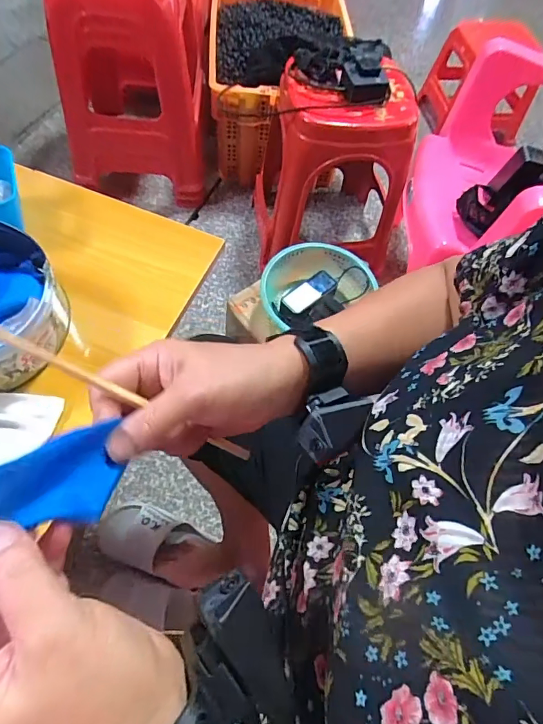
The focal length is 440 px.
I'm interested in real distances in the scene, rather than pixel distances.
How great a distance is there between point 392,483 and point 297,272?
756mm

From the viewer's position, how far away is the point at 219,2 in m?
1.24

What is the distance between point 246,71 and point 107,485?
3.700 ft

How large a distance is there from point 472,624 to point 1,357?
42.4 centimetres

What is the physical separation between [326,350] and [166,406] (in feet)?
0.40

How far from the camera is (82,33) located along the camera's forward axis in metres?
0.90

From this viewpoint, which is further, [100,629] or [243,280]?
[243,280]

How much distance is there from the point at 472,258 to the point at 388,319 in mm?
82

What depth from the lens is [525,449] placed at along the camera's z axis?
0.21 m

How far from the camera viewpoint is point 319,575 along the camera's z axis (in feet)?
1.01

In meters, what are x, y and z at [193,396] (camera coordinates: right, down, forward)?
(-0.046, 0.020, 0.262)

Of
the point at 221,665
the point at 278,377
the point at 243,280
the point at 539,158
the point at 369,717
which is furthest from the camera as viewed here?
the point at 243,280

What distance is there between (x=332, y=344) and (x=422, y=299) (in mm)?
109

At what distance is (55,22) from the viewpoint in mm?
862

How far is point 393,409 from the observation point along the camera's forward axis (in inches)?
10.77

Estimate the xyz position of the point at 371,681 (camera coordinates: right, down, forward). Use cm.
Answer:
(4.3, 13.7, 19.7)

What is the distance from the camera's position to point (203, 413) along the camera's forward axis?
26.7 cm

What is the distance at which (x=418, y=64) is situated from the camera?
63.93 inches

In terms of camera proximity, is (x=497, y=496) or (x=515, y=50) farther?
(x=515, y=50)

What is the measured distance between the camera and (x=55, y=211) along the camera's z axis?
1.884 ft

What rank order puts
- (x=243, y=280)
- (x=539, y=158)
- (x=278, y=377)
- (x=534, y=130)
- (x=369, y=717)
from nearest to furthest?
(x=369, y=717), (x=278, y=377), (x=539, y=158), (x=243, y=280), (x=534, y=130)

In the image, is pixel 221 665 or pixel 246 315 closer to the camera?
pixel 221 665

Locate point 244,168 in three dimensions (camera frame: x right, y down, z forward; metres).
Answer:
(-0.078, -0.561, 1.257)
